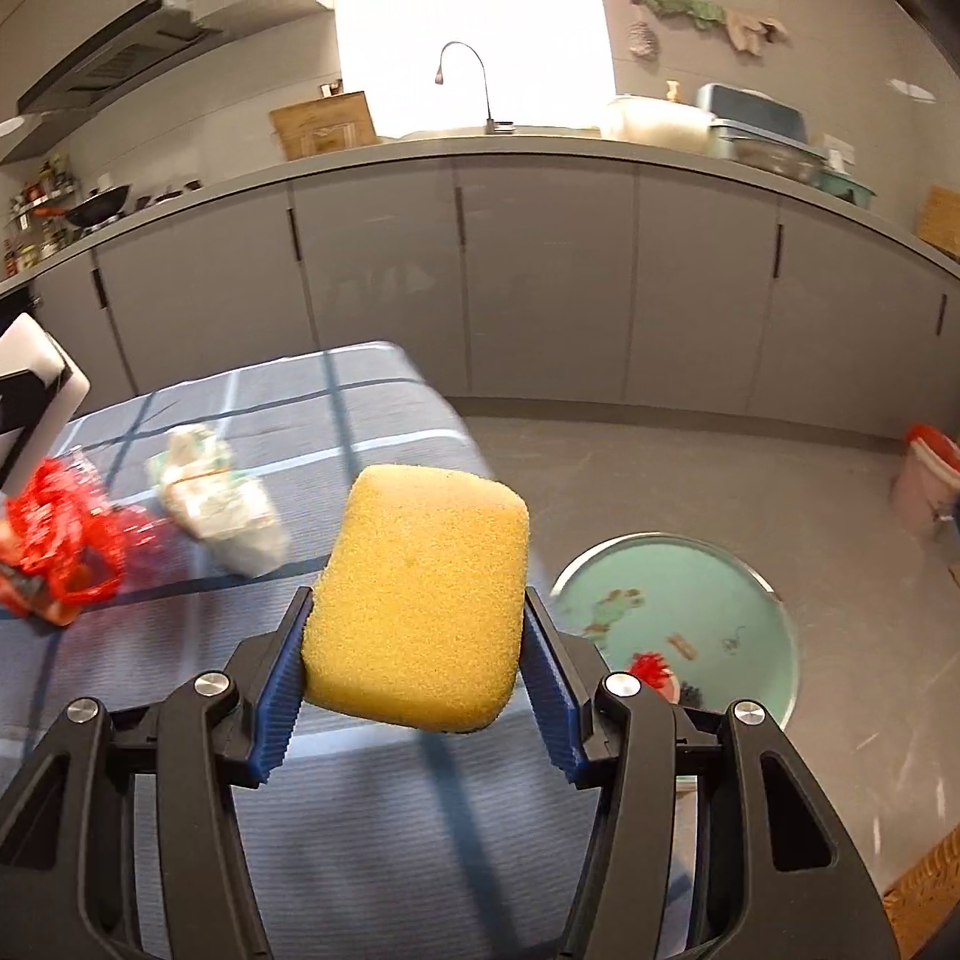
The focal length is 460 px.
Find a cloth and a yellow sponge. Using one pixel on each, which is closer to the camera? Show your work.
Cloth: pixel (388, 841), depth ≈ 12.3 cm
Yellow sponge: pixel (413, 631), depth ≈ 9.9 cm
Depths: 9.9 < 12.3
Closer to the camera: yellow sponge
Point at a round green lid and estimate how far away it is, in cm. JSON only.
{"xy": [667, 594], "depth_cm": 37.9}
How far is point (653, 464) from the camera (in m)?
1.059
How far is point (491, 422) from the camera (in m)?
1.284
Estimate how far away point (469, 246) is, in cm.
98.3
